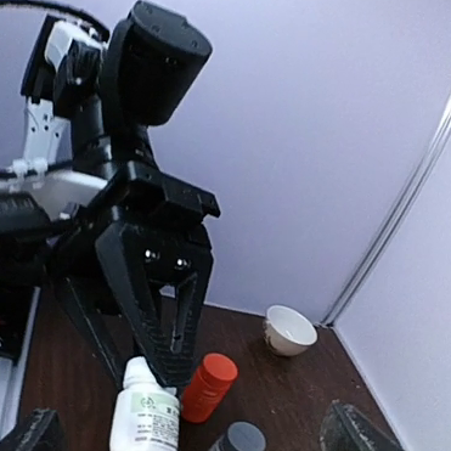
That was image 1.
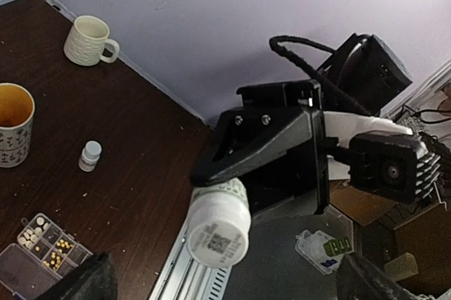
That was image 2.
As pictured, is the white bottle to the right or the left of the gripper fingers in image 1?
Left
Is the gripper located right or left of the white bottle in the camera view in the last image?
Right
